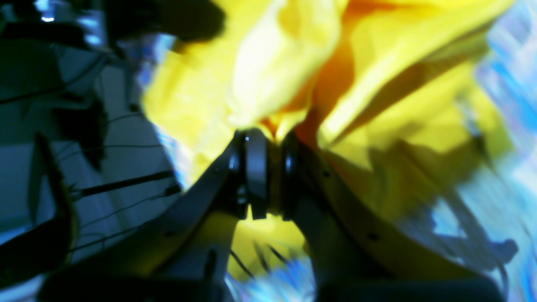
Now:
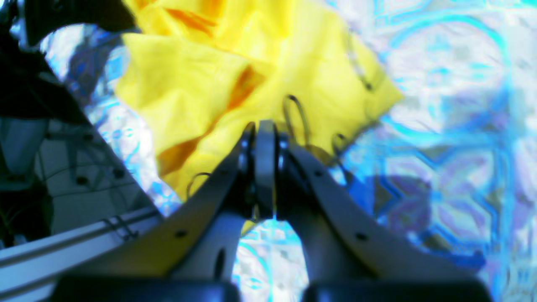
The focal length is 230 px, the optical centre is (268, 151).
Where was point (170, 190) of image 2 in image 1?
hidden
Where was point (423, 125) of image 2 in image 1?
out of view
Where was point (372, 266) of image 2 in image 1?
on the gripper
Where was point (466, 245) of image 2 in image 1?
out of view
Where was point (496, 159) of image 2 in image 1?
out of view
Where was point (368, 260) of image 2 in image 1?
on the gripper
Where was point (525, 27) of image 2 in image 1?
out of view
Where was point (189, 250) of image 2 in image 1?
on the gripper
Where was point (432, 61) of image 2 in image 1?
out of view
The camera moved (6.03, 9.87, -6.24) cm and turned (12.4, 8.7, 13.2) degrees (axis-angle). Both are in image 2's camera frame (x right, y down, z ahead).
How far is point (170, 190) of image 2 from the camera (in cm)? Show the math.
Same point in image 1: hidden, so can't triangulate
Estimated depth ≈ 27.5 cm
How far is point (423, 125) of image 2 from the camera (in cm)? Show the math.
Same point in image 1: out of view, so can't triangulate
Estimated depth ≈ 17.0 cm
